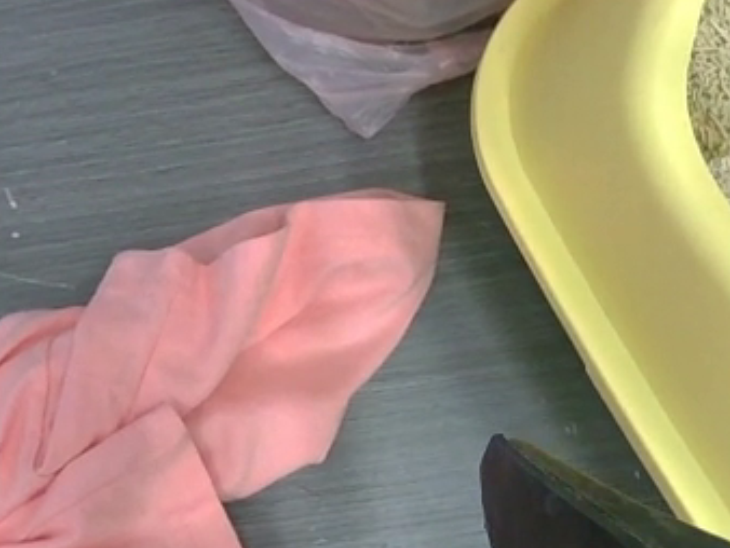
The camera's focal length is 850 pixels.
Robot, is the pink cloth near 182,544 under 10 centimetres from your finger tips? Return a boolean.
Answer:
false
